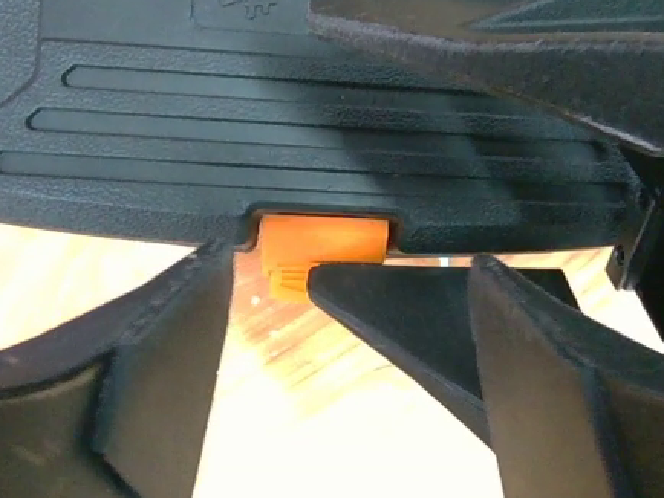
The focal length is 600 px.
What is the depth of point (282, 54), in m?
0.162
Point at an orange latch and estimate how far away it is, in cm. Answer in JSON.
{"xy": [297, 243], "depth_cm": 17.0}
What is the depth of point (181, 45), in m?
0.159
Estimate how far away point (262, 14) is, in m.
0.162
